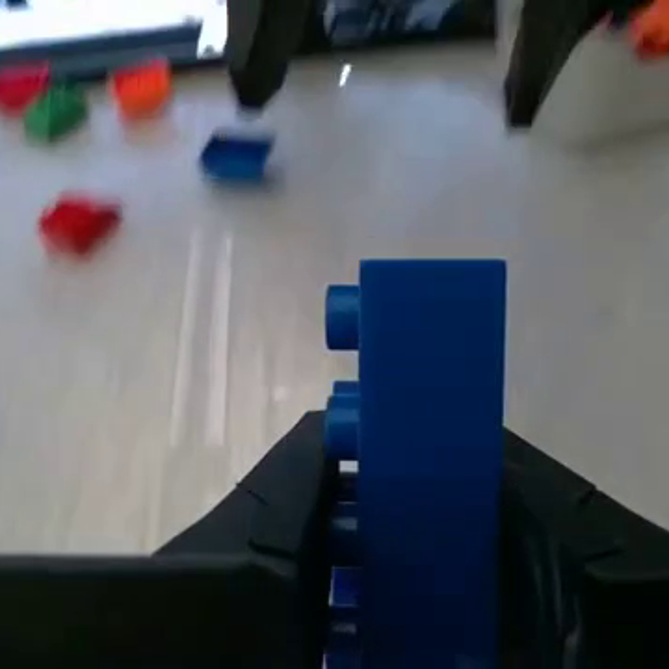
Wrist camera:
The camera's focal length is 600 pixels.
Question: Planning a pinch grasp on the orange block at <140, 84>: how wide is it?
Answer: 45 mm.

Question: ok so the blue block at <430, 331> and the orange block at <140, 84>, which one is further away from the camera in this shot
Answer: The orange block.

